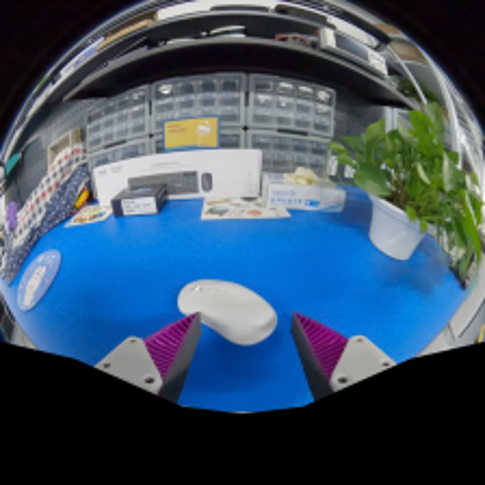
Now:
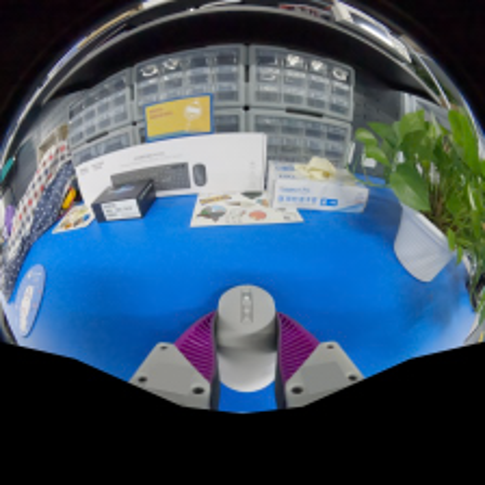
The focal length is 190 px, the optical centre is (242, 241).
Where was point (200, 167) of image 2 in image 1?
[207, 176]
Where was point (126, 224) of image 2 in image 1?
[143, 219]
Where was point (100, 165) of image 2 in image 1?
[119, 169]
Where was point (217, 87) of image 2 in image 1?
[223, 110]
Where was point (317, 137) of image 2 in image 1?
[303, 152]
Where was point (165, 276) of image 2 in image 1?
[183, 250]
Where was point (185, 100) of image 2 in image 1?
[197, 120]
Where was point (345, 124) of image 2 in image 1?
[326, 140]
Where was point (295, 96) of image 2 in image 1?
[285, 118]
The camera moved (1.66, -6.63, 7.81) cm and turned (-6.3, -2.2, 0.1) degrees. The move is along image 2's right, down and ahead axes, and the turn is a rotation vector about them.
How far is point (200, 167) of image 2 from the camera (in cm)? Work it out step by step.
Same point in image 1: (207, 176)
Lens distortion: too large to triangulate
Depth ≈ 38.6 cm
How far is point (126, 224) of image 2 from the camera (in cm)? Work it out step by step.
Same point in image 1: (143, 219)
Lens distortion: too large to triangulate
Depth ≈ 34.4 cm
